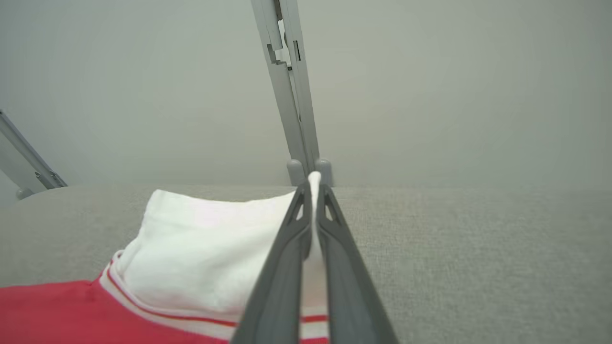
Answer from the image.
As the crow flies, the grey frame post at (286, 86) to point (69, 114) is 67 centimetres.
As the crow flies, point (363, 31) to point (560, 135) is 42 centimetres.
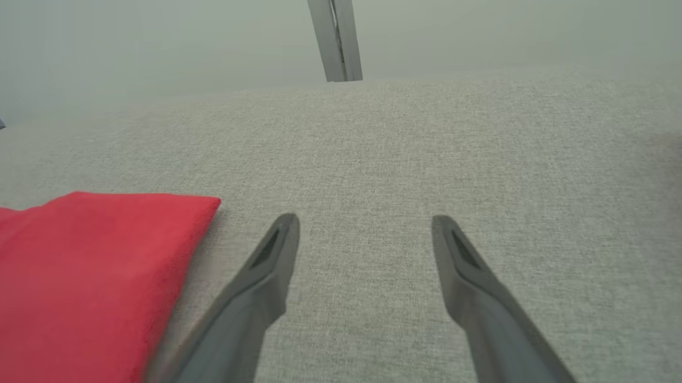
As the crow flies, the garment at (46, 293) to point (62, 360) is 4 centimetres.
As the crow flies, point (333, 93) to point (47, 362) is 30 centimetres.
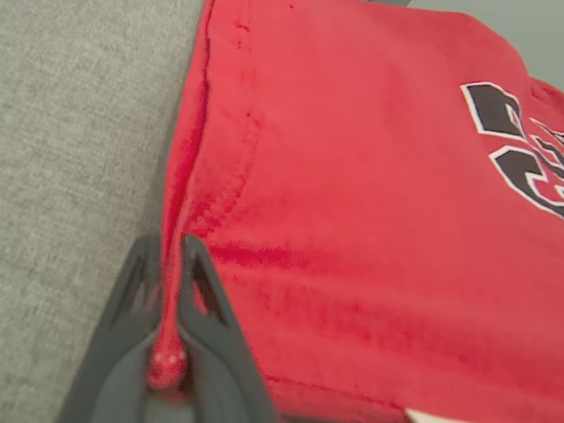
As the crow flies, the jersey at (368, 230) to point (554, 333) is 6 centimetres.
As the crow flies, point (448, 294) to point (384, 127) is 7 centimetres.
